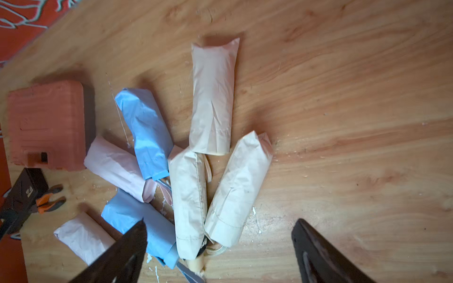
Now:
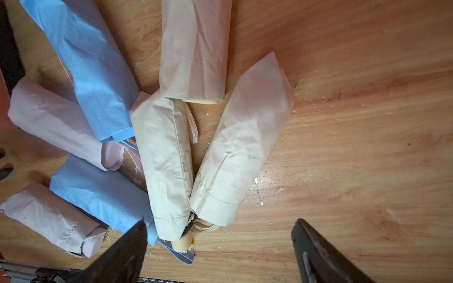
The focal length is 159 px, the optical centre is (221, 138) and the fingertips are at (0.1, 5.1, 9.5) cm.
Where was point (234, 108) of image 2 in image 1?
[235, 159]
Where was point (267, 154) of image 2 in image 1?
[257, 189]
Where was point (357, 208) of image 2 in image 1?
[332, 236]
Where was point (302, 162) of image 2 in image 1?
[286, 197]
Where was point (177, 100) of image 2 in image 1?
[199, 153]
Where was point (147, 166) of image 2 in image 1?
[176, 197]
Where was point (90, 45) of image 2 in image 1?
[148, 119]
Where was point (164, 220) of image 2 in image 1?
[185, 241]
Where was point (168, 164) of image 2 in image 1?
[190, 196]
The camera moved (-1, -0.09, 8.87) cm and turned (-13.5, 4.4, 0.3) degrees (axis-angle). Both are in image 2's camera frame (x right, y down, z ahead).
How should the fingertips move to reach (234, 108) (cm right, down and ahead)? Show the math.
Match in image 1: (235, 159)
Lens distortion: small, but non-square pixels can throw off triangulation
Depth ≈ 13.8 cm
Right of the camera ≈ 1.1 cm
Down from the camera ≈ -2.4 cm
Offset = (right, down, depth) - fingertips = (1.1, -2.4, 13.8) - (0.1, 5.1, 9.5) = (1.0, -7.5, 4.3) cm
Between the fingers? no
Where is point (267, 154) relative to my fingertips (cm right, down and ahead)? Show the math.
Match in image 1: (257, 189)
Lens distortion: small
With the camera's turn undone = (257, 189) rotated by (13.5, -4.4, -0.3) degrees = (243, 149)
Disparity in x = 243 - 267 = -24 px
Pixels from centre = 243 - 221 = 22 px
Depth = (focal length · move right - pixels from centre · move ahead) / disparity = (159 · (-1) - 22 · 8.87) / (-24) = (-159 - 195.14) / (-24) = -354.14 / (-24) = 14.8 cm
Right of the camera = (x - centre x) · depth / focal length = (267 - 221) · 14.8 / 159 = 4.3 cm
Down from the camera = (y - centre y) · depth / focal length = (154 - 138) · 14.8 / 159 = 1.5 cm
Offset = (right, down, depth) - fingertips = (4.3, 1.5, 14.8) - (0.1, 5.1, 9.5) = (4.2, -3.6, 5.3) cm
Between the fingers? no
